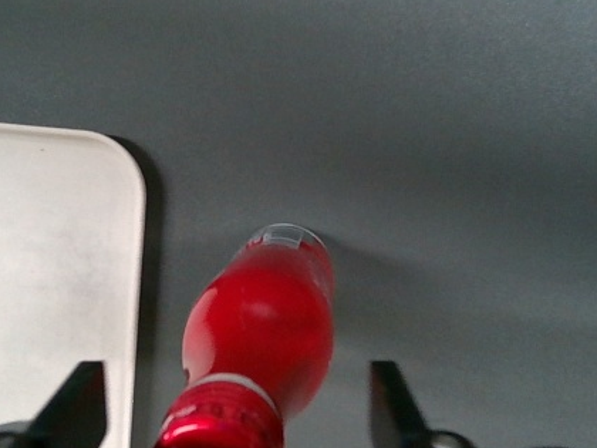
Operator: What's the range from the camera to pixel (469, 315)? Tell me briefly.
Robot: Pixel (469, 315) appears at a camera distance of 29.4 centimeters.
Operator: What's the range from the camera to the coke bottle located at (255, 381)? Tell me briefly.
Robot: The coke bottle located at (255, 381) appears at a camera distance of 13.2 centimeters.
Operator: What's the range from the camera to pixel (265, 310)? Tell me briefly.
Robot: Pixel (265, 310) appears at a camera distance of 16.3 centimeters.
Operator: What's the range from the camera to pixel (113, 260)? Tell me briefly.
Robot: Pixel (113, 260) appears at a camera distance of 29.4 centimeters.
